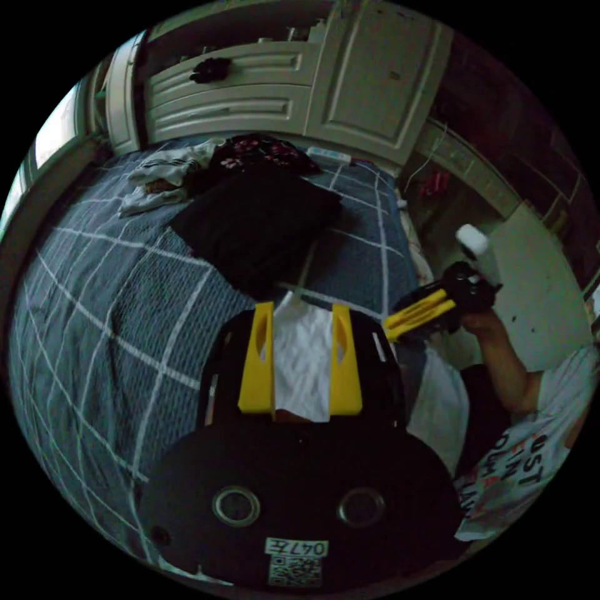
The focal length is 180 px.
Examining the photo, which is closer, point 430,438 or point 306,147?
point 430,438

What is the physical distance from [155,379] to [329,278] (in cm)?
35.6

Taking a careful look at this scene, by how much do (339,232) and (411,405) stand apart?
0.399 meters

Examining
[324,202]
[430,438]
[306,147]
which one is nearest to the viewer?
[430,438]

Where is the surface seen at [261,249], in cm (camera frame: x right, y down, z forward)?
(-7.0, -9.6, 29.3)

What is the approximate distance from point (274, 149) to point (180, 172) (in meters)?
0.345

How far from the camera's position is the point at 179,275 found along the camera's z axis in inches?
11.39

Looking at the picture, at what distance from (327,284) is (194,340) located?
25.3 cm

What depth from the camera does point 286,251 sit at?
1.016ft

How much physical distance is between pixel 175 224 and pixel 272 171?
296 mm

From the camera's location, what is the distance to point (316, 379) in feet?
0.819

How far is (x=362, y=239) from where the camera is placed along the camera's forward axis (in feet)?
1.350

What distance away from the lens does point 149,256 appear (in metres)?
0.295

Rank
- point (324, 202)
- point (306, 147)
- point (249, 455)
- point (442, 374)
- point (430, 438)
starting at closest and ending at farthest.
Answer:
point (249, 455)
point (430, 438)
point (442, 374)
point (324, 202)
point (306, 147)

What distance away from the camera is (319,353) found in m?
0.269

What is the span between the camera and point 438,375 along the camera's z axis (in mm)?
280

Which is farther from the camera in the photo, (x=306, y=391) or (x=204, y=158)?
(x=204, y=158)

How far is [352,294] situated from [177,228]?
0.394 meters

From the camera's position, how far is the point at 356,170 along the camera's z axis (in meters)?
0.626

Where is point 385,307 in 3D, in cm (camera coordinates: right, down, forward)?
(16.6, 0.6, 33.0)

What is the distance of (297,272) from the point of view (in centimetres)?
33.2

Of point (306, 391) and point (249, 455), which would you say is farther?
point (306, 391)

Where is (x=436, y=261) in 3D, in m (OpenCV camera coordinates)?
(1.325, -0.427, 1.410)
